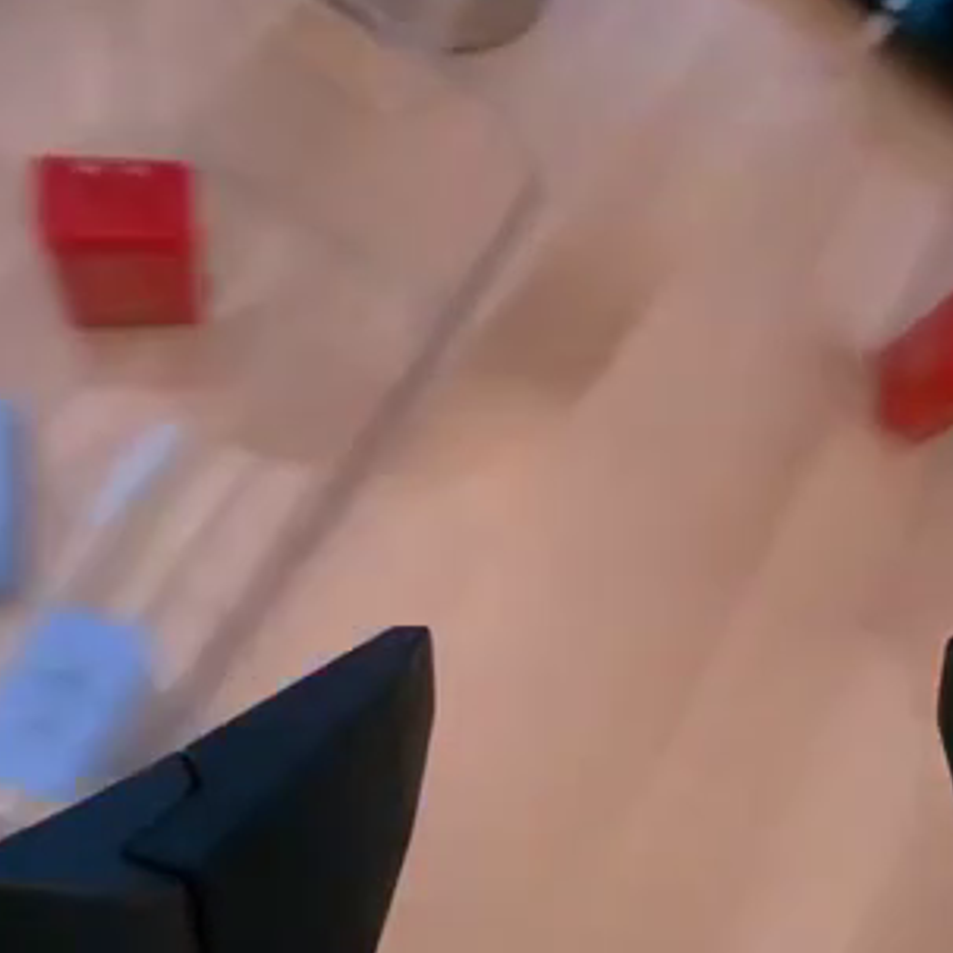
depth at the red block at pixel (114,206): 0.302 metres
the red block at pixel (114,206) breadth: 0.043 metres
